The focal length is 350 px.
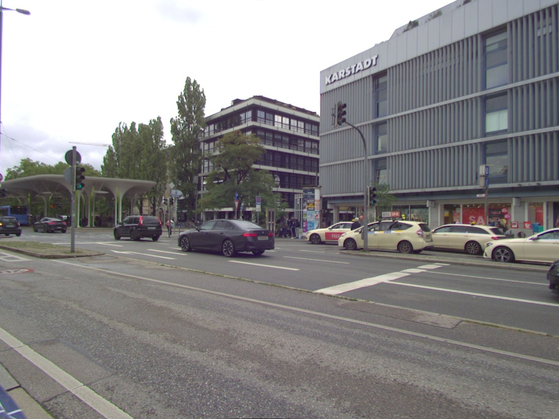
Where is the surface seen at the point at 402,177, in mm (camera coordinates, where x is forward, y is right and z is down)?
(37426, 12893, -3296)

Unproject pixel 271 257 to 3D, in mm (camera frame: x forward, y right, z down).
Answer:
(13142, -324, 1769)

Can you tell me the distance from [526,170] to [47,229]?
141 feet

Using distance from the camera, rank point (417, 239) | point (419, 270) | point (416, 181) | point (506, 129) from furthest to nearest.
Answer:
point (416, 181) > point (506, 129) > point (417, 239) > point (419, 270)

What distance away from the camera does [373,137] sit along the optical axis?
40349 millimetres

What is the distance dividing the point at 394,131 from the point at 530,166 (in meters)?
12.7

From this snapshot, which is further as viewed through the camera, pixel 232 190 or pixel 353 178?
pixel 353 178

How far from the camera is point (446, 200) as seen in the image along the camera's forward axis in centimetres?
3496

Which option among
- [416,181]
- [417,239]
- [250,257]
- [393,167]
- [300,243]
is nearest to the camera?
[250,257]

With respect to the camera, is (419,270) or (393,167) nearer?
(419,270)

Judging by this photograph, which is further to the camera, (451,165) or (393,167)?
(393,167)

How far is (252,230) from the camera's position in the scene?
514 inches

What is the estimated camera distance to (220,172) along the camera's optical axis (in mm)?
33031

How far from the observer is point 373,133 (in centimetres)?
4044

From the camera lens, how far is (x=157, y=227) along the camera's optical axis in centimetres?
2205

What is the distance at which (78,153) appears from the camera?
12.8 m

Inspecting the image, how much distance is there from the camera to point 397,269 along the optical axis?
10582mm

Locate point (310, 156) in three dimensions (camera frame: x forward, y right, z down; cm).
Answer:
(6971, 615, -1016)

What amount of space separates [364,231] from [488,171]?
567 inches

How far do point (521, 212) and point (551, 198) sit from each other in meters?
2.30

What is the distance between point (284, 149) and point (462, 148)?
35.5m

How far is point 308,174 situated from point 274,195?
3897 cm

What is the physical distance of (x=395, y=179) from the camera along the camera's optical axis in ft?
124
